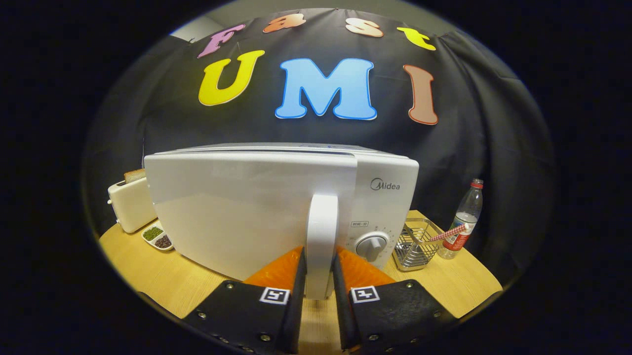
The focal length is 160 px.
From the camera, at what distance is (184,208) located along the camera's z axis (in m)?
0.14

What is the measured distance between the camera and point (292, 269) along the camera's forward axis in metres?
0.10

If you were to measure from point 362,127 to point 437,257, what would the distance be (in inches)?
19.01

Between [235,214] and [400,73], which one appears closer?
[235,214]

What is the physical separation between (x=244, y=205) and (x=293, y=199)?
0.05 m

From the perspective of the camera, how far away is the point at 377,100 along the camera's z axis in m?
0.46

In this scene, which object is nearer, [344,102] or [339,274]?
[339,274]

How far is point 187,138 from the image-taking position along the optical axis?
0.49m

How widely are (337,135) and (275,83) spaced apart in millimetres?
326

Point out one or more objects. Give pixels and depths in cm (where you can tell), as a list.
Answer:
- dial (371, 245)
- water bottle (464, 217)
- white toaster (129, 203)
- wire basket (414, 245)
- white microwave (385, 197)
- striped stick (449, 232): 19.0 cm

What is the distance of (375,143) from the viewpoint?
505 millimetres

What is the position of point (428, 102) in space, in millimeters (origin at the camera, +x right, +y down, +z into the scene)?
(401, -349, 425)

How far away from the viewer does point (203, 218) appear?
14.2 centimetres

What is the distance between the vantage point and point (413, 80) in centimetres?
40.4

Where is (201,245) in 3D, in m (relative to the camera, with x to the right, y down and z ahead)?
(-0.162, 0.097, 0.160)

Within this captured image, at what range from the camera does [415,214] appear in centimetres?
48.6

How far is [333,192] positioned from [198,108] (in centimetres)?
72.6

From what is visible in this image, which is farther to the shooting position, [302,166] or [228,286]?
[302,166]
